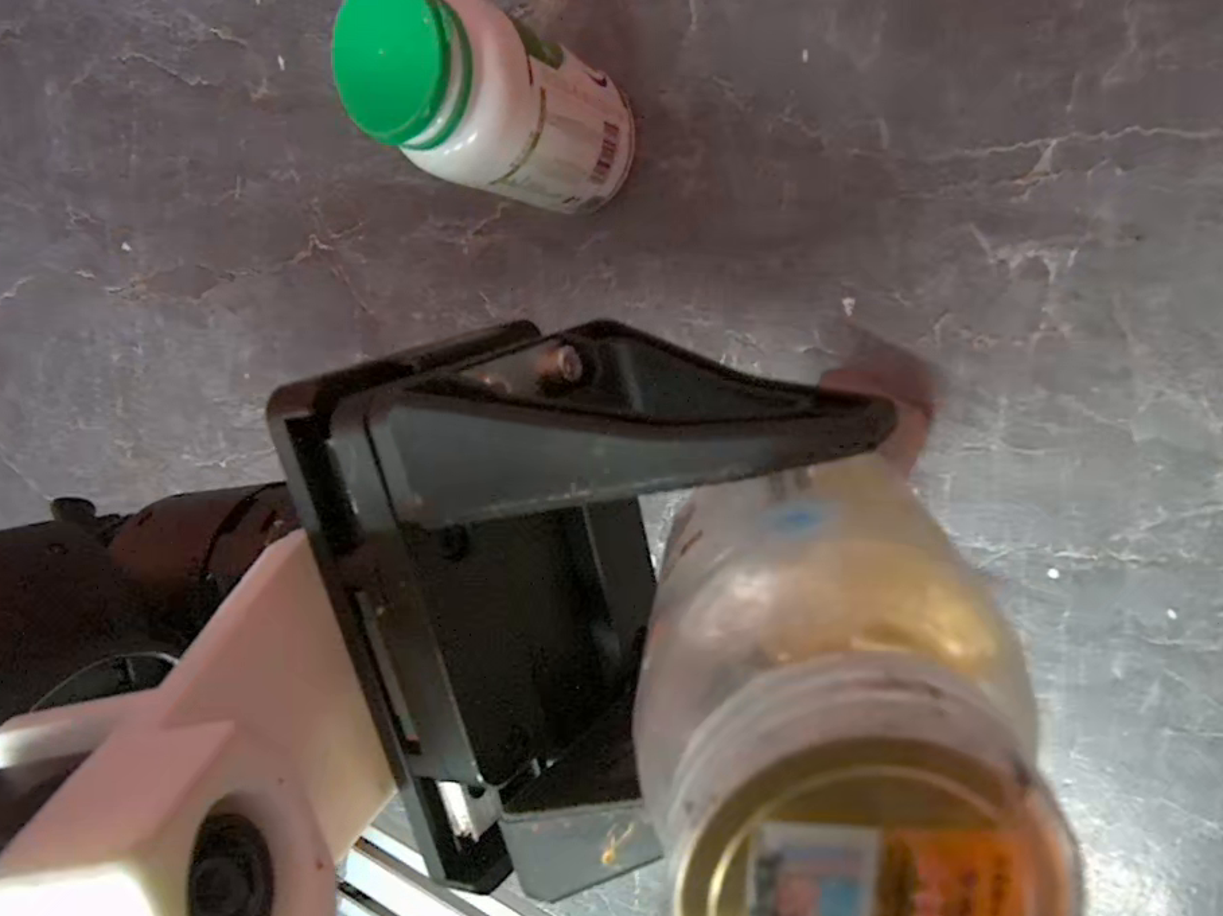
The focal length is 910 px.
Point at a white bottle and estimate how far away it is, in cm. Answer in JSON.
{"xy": [542, 129], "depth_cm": 29.2}
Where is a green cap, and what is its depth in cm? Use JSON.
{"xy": [394, 62], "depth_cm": 25.6}
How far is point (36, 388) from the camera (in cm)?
52.0
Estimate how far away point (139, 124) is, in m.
0.450
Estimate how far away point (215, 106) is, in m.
0.428
